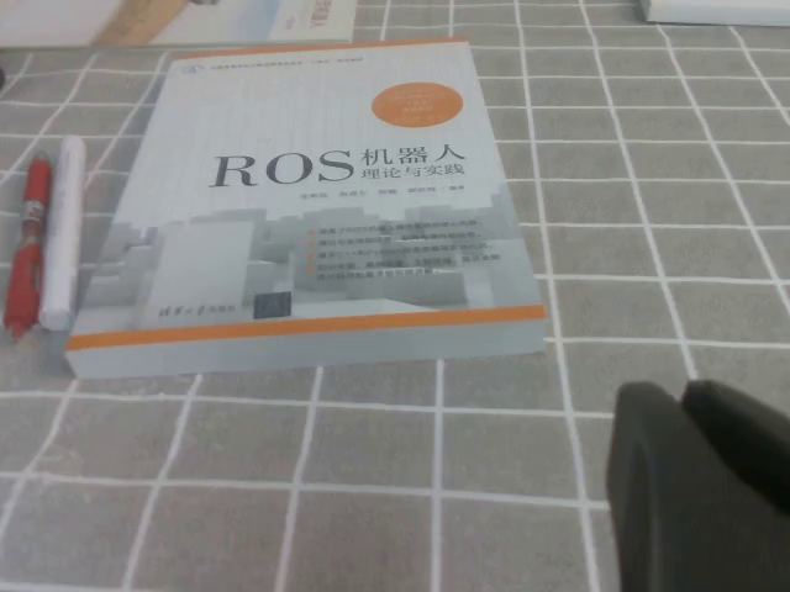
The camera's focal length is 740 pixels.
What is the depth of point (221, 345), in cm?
29.0
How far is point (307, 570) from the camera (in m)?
0.23
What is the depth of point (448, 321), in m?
0.29
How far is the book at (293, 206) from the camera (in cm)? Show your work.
Real size ≈ 18.5 cm
Opposite edges: (114, 218), (509, 193)
Size in pixels = sqrt((509 - 114)^2 + (218 - 193)^2) = 396 px
Distance from the camera = focal length * real size / size in pixels = 740 * 18.5 / 396 = 34.6 cm
